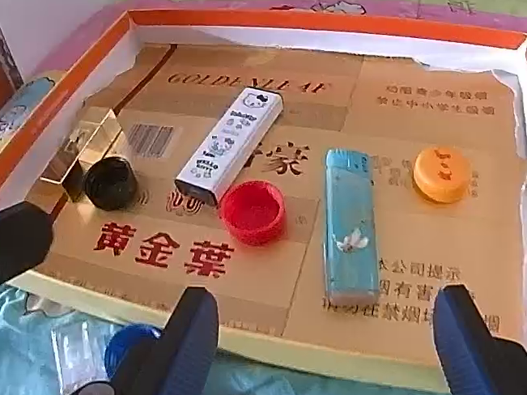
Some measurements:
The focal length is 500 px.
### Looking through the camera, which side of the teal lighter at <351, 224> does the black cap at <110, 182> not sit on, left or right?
right

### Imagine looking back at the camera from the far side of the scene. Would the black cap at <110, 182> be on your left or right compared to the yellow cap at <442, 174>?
right

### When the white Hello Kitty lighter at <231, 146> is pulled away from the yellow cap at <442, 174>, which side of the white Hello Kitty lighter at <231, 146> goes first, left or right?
left

